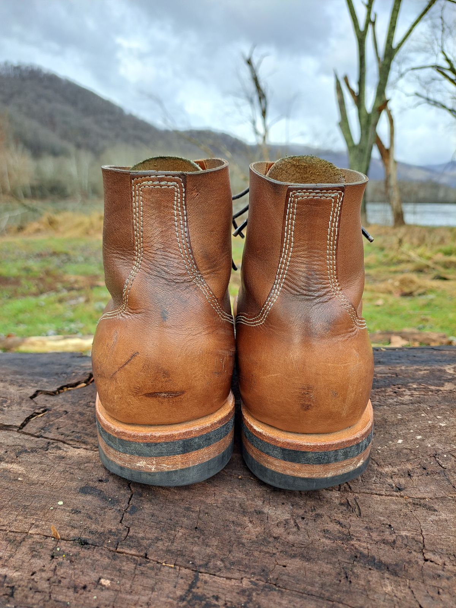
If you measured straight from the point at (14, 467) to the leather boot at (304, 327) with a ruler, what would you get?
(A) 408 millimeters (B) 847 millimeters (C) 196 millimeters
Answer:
C
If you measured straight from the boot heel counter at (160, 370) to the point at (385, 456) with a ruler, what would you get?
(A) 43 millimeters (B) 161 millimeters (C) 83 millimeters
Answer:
B
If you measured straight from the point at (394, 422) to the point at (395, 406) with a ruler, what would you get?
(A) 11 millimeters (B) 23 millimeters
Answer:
B
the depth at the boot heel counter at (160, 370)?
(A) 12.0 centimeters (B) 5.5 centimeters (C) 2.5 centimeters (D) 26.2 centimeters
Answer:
D
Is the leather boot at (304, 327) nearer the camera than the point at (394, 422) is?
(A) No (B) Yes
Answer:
B
